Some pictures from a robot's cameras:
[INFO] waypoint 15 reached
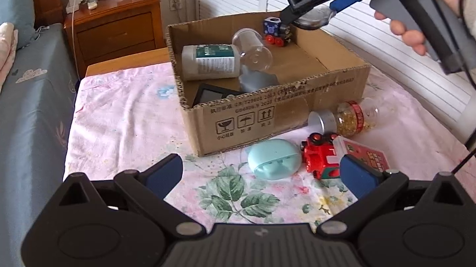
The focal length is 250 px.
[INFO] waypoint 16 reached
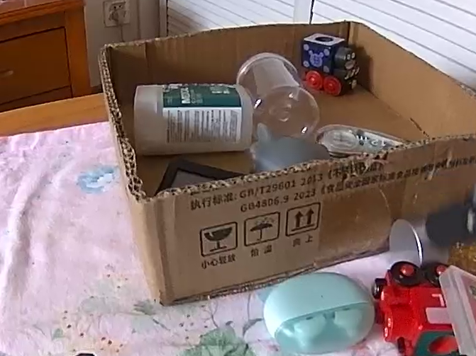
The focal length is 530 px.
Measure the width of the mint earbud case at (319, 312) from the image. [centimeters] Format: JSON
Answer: {"result_cm": 5.9}
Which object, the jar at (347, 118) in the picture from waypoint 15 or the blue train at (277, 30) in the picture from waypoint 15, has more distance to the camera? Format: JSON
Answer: {"result": "blue train"}
